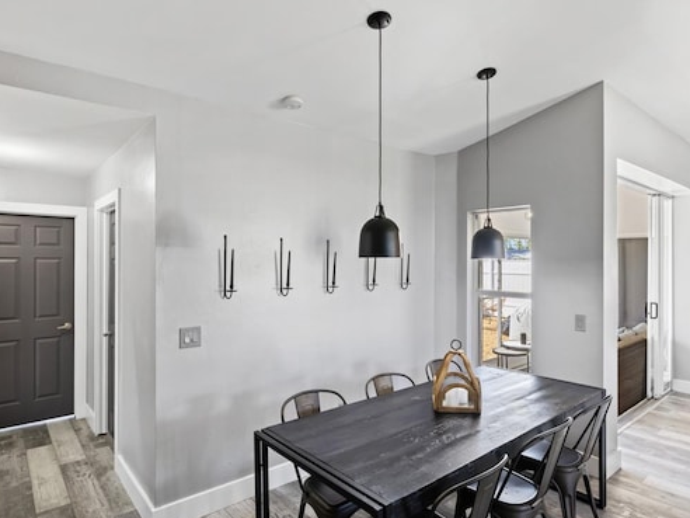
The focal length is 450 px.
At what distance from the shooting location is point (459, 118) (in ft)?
11.5

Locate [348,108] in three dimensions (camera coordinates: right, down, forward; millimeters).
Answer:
(31, -1050, 3188)

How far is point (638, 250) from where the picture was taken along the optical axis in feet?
17.2

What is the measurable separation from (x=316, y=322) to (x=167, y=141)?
160 cm

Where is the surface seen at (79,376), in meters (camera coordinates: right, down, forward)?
(-2.62, 1.17, 4.66)

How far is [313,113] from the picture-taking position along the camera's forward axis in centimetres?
320

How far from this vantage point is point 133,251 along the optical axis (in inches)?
123

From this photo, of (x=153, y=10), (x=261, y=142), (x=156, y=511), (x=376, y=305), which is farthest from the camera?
(x=376, y=305)

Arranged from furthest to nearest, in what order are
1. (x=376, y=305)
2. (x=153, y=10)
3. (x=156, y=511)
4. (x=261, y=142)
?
(x=376, y=305)
(x=261, y=142)
(x=156, y=511)
(x=153, y=10)

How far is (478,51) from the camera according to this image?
264 centimetres

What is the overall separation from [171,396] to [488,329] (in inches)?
109

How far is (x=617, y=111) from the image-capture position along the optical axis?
3341 mm

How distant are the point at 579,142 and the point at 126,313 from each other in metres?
3.52

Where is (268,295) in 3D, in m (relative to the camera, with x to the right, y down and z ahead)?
(-0.53, 0.26, 3.20)

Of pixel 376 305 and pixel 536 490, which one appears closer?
pixel 536 490

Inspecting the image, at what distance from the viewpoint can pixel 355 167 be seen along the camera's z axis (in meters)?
3.71

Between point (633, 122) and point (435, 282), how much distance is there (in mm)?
2159

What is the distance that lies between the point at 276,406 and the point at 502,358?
2.09 meters

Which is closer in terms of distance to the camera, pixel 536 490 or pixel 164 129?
pixel 536 490

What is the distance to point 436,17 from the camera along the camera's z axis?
7.55 feet

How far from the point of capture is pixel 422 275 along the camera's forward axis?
13.9ft

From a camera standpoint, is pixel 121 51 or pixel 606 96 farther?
pixel 606 96

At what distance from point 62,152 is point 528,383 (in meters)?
3.78
